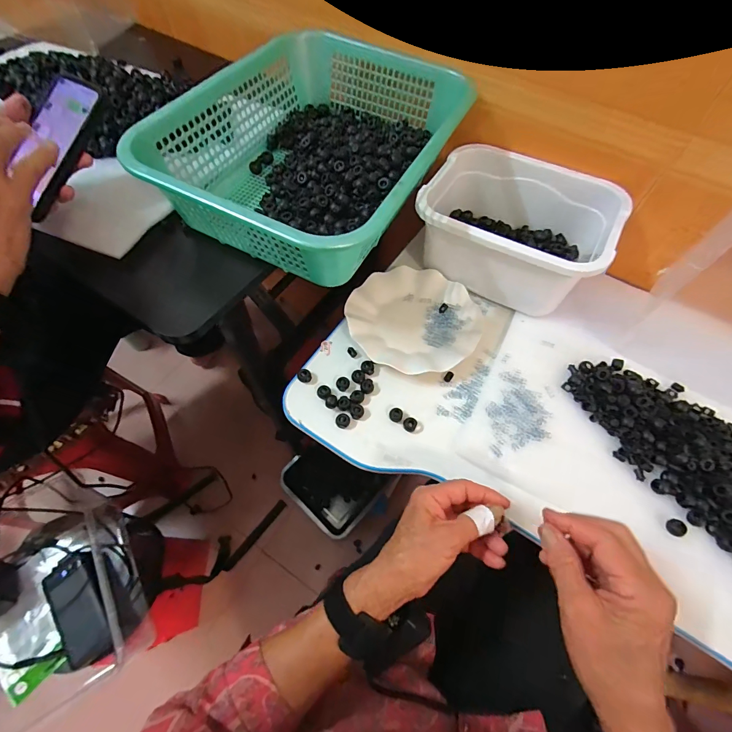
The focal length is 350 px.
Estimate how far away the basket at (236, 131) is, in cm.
44.8
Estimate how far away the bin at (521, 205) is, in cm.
50.2
